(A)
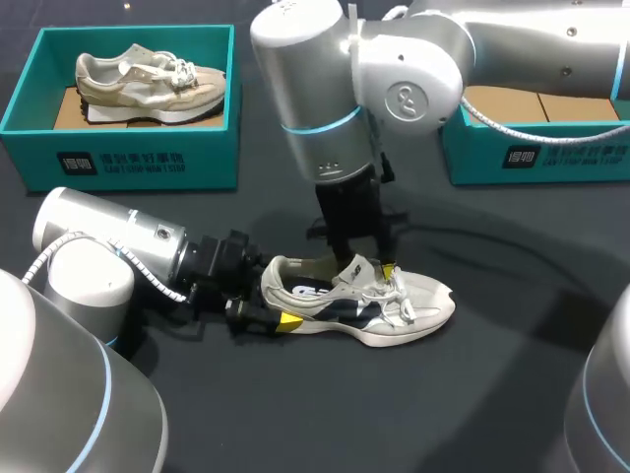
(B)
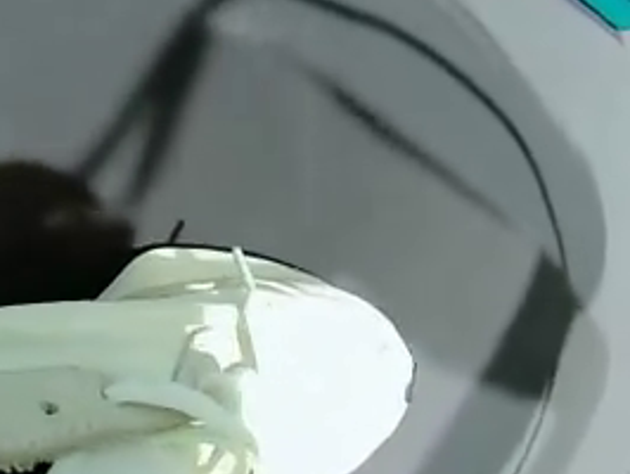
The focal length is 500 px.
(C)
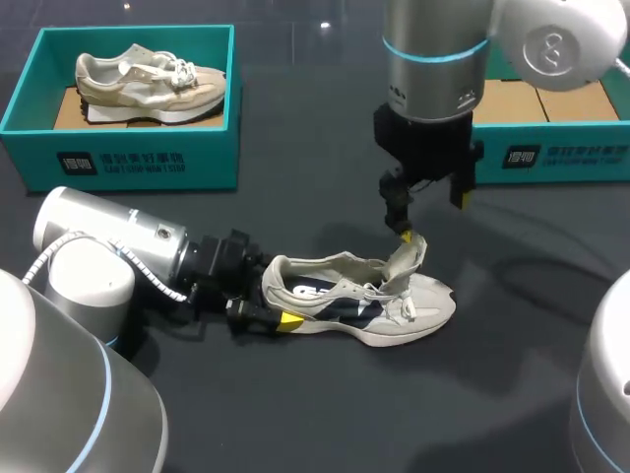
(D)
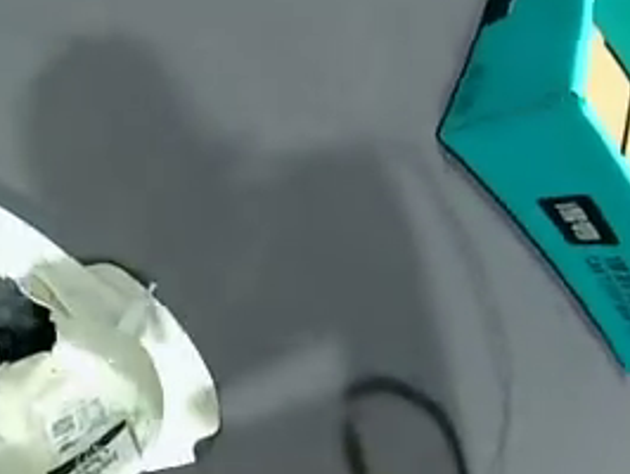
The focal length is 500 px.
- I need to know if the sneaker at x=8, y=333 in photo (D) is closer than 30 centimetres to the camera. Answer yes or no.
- yes
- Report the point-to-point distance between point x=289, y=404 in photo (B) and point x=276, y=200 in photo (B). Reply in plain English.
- It comes to 9.1 centimetres.
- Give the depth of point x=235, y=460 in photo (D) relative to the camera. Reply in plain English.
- About 31.5 centimetres from the camera.
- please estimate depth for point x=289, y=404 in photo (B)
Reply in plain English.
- Point x=289, y=404 in photo (B) sits about 16.6 centimetres away.
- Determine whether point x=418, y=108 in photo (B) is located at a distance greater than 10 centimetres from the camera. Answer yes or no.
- yes
